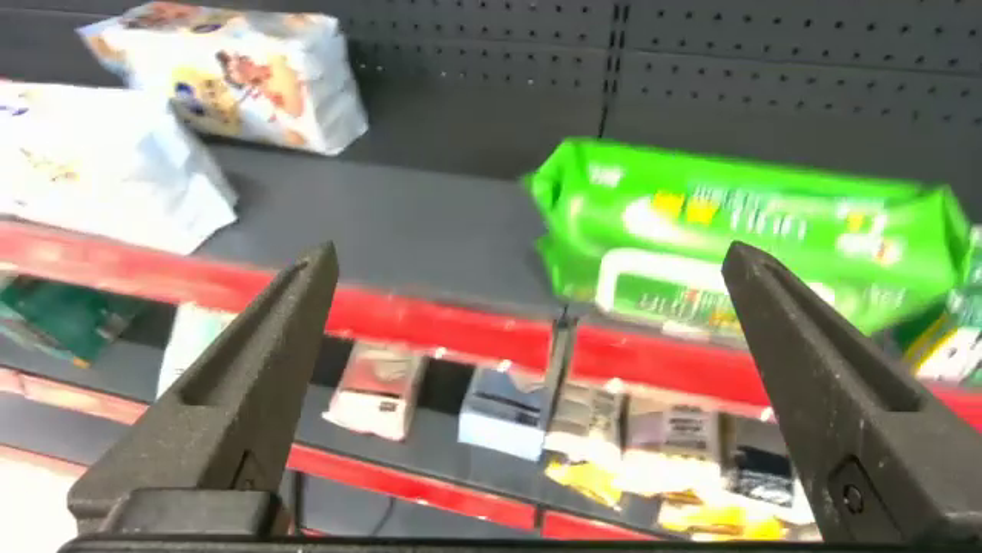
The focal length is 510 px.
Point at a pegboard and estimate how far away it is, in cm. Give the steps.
Pixel: (901, 97)
Endpoints: (799, 112), (803, 65)
Span in pixels = √((803 - 799)² + (112 - 65)²) = 47 px
Actual span ≈ 4.5 cm
Depth = focal length × actual span / span in pixels = 510 × 4.5 / 47 = 48.8 cm
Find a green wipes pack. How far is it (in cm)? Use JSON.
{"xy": [646, 208], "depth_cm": 26.1}
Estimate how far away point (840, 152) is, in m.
0.457
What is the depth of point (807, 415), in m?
0.095
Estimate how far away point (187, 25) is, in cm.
44.0
